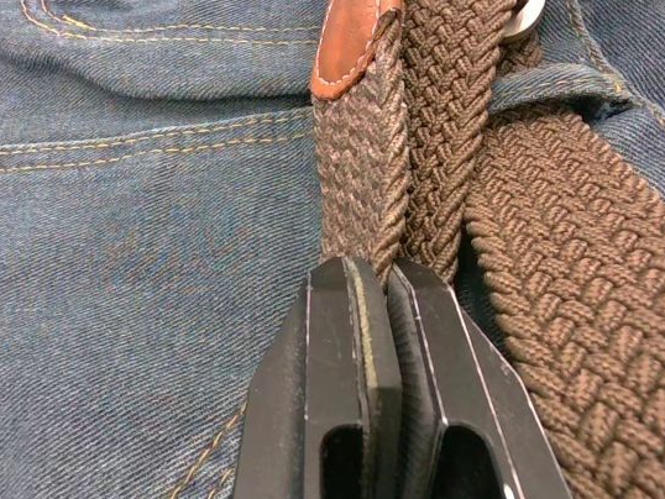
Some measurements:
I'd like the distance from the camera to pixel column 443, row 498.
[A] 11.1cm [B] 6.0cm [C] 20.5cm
[B]
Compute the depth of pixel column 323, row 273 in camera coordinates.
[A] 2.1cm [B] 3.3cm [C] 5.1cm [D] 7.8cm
[D]
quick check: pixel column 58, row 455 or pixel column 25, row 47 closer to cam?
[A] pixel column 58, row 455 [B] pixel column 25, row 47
[A]
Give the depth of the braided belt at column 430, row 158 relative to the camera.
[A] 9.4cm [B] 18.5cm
[A]
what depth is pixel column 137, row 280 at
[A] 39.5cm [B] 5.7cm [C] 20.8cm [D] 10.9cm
[D]
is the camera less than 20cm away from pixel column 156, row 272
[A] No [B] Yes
[B]
